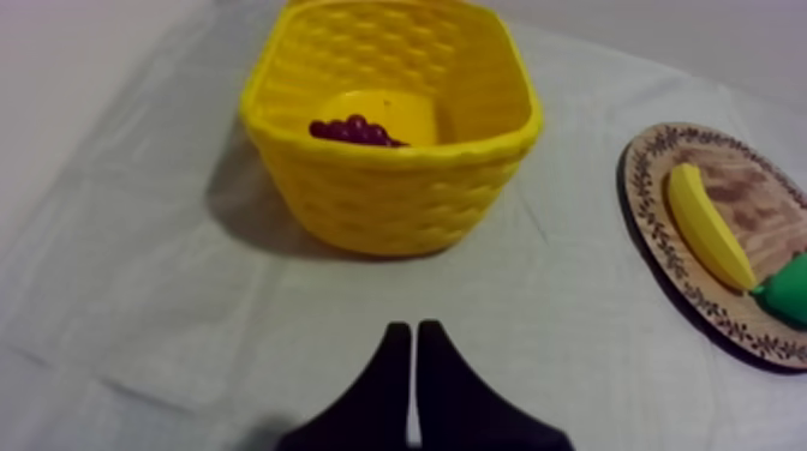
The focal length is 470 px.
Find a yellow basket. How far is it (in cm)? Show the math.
Pixel: (390, 209)
Opposite edges: (245, 128), (541, 128)
Size in pixels = 541 - 245 = 296 px
Actual size ~ 17.3 cm
Depth = focal length * actual size / size in pixels = 470 * 17.3 / 296 = 27.5 cm
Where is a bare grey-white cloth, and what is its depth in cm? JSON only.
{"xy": [144, 300], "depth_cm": 29.1}
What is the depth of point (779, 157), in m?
0.48
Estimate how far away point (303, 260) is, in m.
0.32
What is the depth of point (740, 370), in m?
0.28
